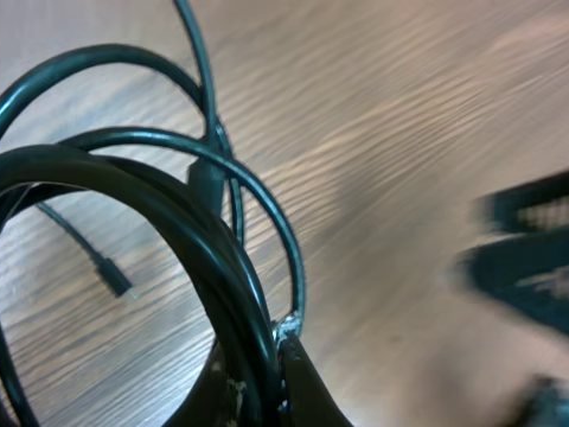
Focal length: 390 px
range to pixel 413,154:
416 millimeters
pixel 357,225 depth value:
378 millimeters
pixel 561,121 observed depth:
536 millimeters
